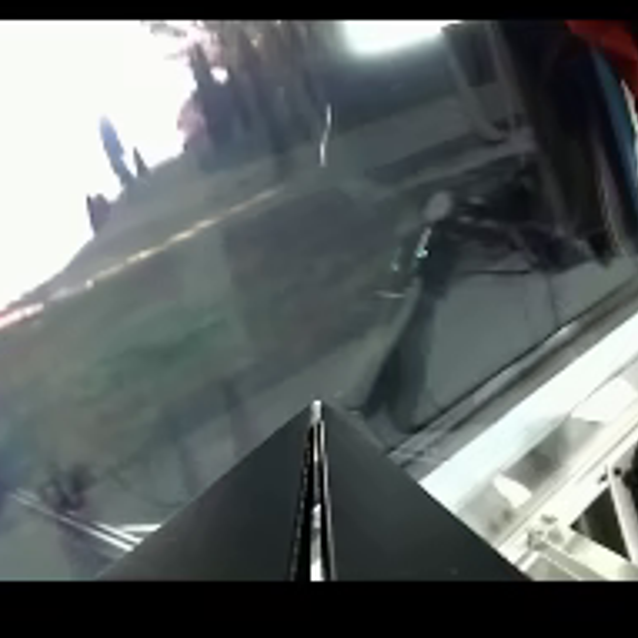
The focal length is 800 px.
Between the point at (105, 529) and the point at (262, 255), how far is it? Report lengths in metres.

~0.196 m

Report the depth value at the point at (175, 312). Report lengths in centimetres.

~48.6 cm

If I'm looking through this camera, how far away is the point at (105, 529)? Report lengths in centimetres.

~45.6 cm

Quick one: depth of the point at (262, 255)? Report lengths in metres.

~0.527 m

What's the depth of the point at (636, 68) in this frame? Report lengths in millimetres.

~741 mm

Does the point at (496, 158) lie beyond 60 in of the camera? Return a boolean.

false

